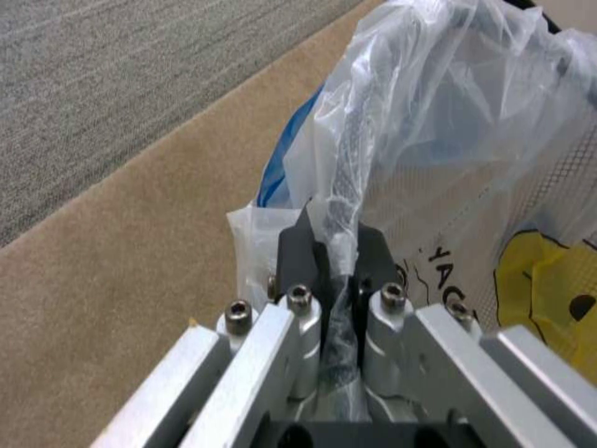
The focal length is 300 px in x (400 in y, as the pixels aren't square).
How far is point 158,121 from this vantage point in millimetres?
510

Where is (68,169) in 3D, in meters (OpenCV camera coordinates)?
(-0.339, -0.064, 0.435)

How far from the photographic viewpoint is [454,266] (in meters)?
0.241

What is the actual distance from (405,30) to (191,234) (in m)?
0.387

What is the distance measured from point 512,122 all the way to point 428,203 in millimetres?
60

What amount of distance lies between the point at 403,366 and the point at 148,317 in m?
0.382

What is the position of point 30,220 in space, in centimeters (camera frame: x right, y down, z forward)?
(-36.0, -0.8, 39.7)

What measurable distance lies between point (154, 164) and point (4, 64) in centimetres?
25.5

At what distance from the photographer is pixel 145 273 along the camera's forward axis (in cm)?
41.2

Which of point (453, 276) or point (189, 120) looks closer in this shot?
point (453, 276)

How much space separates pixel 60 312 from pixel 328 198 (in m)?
0.404

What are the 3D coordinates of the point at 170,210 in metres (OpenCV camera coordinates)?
(-0.196, -0.020, 0.456)

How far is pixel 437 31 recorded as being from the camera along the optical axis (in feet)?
0.471

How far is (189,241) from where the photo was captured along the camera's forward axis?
44.7 cm

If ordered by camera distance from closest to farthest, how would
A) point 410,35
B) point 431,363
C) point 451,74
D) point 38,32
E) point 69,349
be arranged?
point 431,363, point 410,35, point 451,74, point 69,349, point 38,32

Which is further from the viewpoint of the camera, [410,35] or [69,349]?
[69,349]

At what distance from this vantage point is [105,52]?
527 mm

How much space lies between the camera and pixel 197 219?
0.463m

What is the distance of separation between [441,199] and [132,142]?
0.464m

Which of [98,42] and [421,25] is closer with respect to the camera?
[421,25]

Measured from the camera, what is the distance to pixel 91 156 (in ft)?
1.486

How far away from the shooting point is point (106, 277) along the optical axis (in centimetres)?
39.6

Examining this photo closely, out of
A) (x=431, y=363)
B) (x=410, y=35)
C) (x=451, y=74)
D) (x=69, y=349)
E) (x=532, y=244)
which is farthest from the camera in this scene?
(x=69, y=349)
